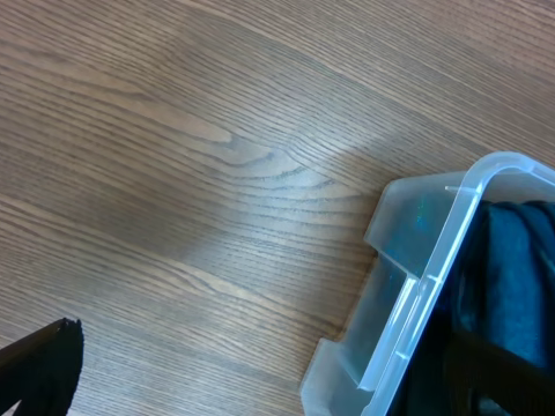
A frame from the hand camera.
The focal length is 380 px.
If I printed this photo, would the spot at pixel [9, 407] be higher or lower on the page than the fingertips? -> In the photo, the spot at pixel [9, 407] appears lower than the fingertips.
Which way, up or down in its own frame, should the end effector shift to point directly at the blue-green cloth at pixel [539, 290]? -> Shift down.
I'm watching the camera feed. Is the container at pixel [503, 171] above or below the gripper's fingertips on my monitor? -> The container at pixel [503, 171] appears above the gripper's fingertips in the frame.
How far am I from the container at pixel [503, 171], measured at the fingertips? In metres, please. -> Around 0.202 m to the container.
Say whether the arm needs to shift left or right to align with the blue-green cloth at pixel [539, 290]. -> My answer: right.
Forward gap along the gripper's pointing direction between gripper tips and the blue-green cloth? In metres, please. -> The blue-green cloth is 0.118 m ahead.
